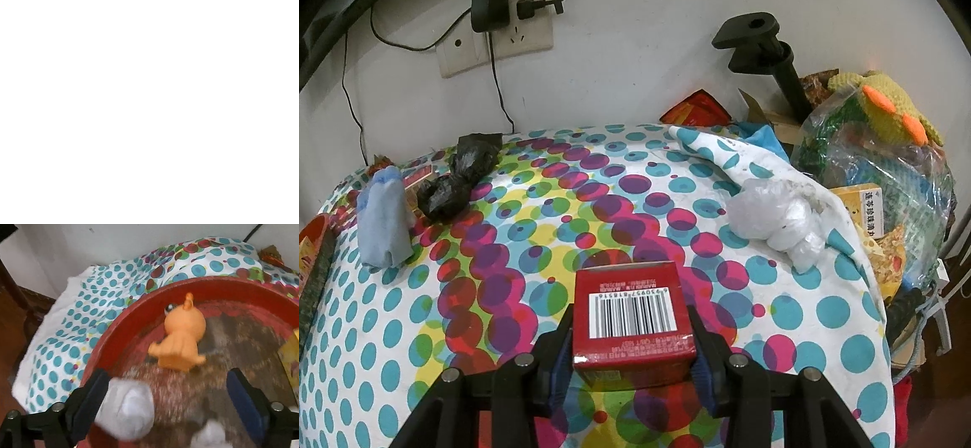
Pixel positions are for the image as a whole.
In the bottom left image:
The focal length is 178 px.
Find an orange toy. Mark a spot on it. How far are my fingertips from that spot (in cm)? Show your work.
Where the fingertips would meet: pixel (167, 368), depth ≈ 13.1 cm
Orange toy: pixel (183, 338), depth ≈ 17.2 cm
Ahead = object depth − fingertip depth = 17.2 − 13.1 = 4.1 cm
Right of the fingertips ≈ 1.5 cm
Down from the fingertips ≈ -2.0 cm
Distance = √(ahead² + right² + down²) = √(4.1² + 1.5² + (-2.0)²) = 4.8 cm
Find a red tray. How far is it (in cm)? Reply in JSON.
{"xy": [226, 289], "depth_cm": 24.7}
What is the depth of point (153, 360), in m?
0.207
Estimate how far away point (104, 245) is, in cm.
49.4
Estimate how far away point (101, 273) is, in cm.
52.3
